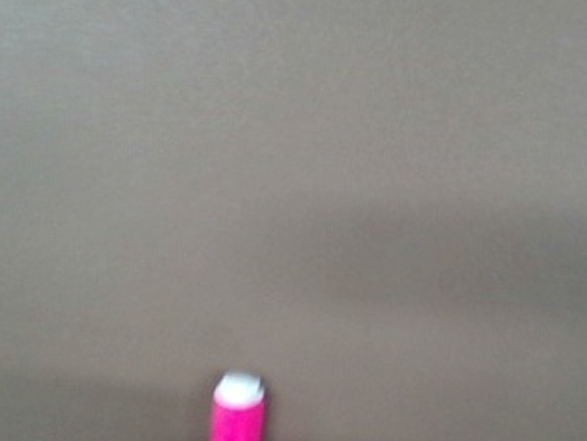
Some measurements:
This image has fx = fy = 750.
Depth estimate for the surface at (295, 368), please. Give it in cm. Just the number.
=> 23.5
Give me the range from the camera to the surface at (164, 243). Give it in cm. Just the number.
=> 23.2
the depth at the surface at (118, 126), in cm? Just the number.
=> 22.8
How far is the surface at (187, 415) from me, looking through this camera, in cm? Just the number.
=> 24.0
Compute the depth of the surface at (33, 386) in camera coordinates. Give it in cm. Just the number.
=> 24.2
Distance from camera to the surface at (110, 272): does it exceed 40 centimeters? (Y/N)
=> N
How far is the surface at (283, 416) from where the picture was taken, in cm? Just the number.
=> 23.8
